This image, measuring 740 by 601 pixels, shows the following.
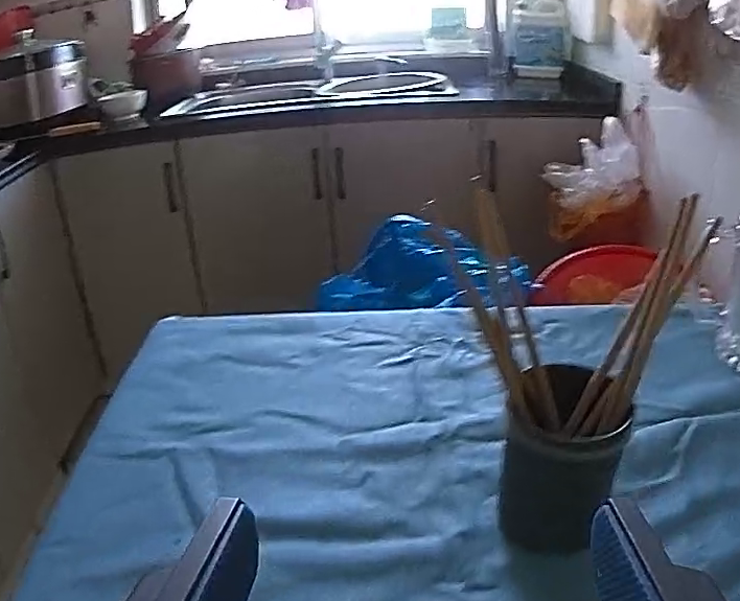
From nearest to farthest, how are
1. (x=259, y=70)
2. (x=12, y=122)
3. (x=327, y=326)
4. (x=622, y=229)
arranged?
(x=327, y=326) < (x=622, y=229) < (x=12, y=122) < (x=259, y=70)

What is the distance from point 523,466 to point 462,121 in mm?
1237

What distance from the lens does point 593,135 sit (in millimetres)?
1486

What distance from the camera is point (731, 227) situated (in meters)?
0.961

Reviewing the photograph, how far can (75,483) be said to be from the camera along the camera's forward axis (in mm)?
466

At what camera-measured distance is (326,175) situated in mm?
1545

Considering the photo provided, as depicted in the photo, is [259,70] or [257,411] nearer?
[257,411]

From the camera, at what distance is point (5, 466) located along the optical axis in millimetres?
1239

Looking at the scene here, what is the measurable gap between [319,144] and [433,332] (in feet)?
3.181

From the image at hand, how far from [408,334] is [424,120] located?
95.8 centimetres

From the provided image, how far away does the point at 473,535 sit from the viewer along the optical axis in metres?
0.409

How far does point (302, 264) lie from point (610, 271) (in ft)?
2.736

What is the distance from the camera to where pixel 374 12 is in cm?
194.7

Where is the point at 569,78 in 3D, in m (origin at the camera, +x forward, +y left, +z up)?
(1.766, -0.577, 0.665)

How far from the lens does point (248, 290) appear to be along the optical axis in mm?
1687

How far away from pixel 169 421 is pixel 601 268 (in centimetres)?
79.8

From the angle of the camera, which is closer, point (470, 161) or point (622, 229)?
point (622, 229)

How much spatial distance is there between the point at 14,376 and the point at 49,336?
0.203 meters

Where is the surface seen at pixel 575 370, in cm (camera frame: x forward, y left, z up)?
(40.6, -13.5, -4.5)

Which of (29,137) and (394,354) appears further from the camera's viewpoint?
(29,137)

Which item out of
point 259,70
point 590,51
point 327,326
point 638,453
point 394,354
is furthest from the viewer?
point 259,70

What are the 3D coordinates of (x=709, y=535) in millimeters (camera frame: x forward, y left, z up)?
(383, -235, -163)

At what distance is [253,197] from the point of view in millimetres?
1572
